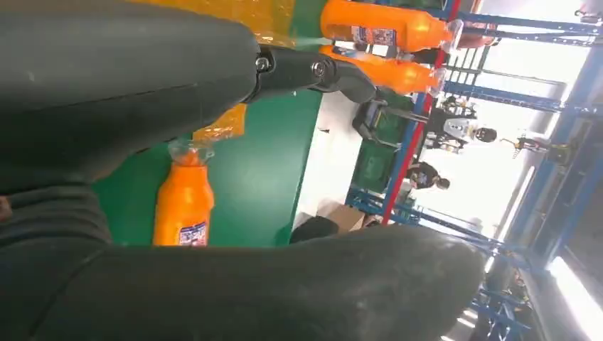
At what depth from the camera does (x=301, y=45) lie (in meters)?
0.672

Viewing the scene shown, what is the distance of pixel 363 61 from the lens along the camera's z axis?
0.700 meters

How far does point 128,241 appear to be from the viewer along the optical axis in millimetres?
408
